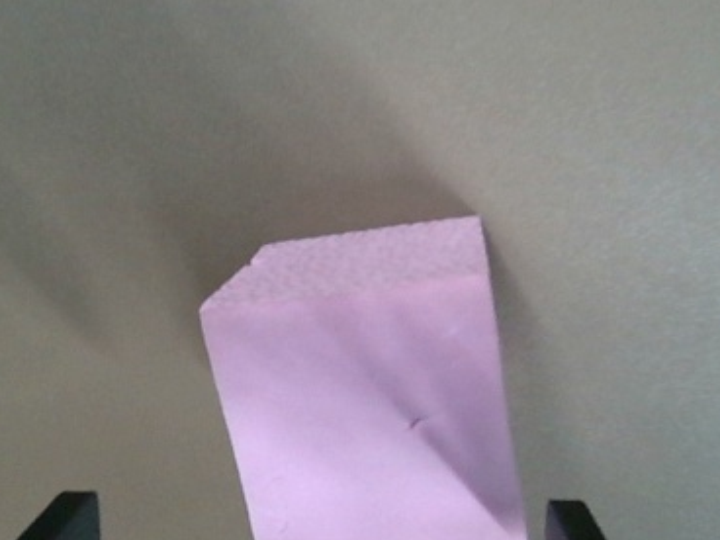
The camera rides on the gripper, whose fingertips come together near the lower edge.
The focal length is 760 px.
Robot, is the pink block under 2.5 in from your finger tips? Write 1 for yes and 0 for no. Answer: 1
